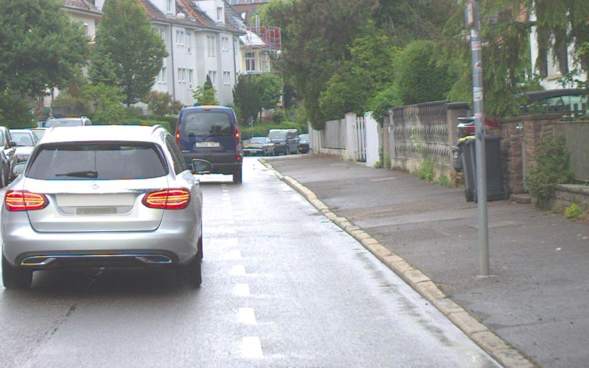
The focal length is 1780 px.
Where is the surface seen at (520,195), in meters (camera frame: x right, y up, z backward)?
(3.13, -0.16, -24.88)

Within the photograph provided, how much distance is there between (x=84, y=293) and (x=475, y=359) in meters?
5.02

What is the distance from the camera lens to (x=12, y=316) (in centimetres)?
1340

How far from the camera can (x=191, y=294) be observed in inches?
580

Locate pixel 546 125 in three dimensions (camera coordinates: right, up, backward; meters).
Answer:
(3.25, 0.76, -23.16)

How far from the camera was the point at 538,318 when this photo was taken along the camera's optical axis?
12358mm

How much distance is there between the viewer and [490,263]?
15.9m

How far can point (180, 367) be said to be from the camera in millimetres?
10773

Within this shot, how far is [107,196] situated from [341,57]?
46423 mm

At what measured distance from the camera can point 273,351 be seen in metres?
11.4

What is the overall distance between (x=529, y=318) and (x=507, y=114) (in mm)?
13395

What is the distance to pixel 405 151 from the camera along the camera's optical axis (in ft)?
141

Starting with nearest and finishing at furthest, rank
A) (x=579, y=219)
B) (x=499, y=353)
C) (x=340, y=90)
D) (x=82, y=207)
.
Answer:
(x=499, y=353)
(x=82, y=207)
(x=579, y=219)
(x=340, y=90)

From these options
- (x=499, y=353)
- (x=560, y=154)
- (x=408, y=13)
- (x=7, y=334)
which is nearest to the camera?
(x=499, y=353)

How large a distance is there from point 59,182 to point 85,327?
6.73 ft

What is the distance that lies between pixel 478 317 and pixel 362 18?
51.6 meters

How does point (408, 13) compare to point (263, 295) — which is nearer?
point (263, 295)

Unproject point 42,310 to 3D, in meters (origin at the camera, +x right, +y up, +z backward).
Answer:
(-1.98, -0.99, -13.94)

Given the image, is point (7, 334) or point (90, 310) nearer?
point (7, 334)

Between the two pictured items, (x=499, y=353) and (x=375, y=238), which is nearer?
(x=499, y=353)

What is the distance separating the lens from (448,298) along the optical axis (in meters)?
14.3

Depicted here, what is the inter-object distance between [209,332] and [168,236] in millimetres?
2355

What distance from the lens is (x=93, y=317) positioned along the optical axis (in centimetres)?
1449
